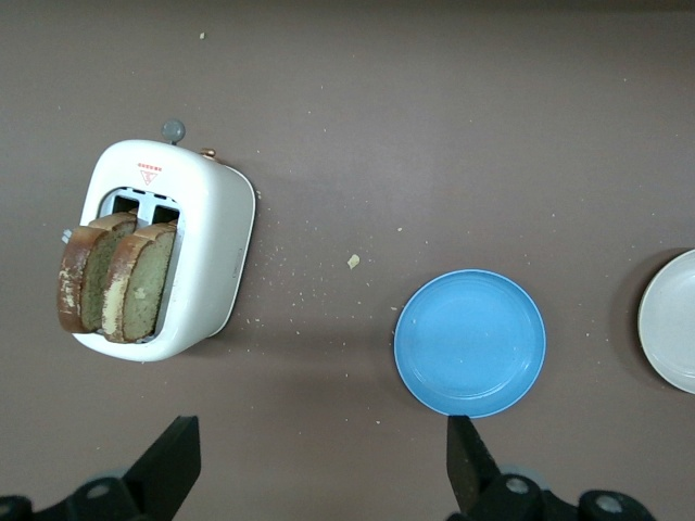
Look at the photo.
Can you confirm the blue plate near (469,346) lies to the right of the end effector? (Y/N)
Y
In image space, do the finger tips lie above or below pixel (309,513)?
above
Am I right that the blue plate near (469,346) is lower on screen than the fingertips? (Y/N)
N
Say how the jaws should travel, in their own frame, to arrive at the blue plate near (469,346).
right 17.0 cm, down 8.3 cm and forward 39.6 cm
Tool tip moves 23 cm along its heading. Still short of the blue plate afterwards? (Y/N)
Y
